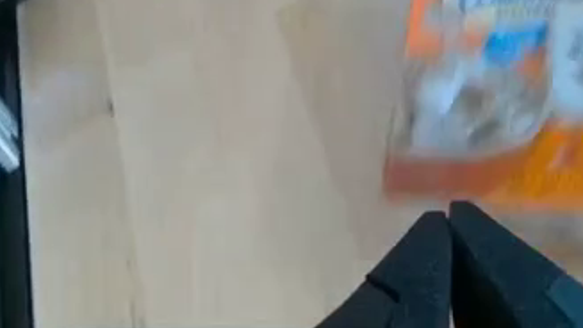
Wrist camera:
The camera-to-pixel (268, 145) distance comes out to 23.5 centimeters.
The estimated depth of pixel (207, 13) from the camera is 27.9 centimeters.
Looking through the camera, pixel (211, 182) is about 24.1 centimeters away.
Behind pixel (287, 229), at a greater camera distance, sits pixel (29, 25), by 12.4 centimeters.
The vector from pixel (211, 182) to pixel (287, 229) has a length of 4.2 centimeters.
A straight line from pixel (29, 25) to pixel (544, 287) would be 33.6 centimeters long.
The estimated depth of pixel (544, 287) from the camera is 6.7 centimeters.
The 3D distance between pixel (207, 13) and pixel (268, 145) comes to 8.3 centimeters.
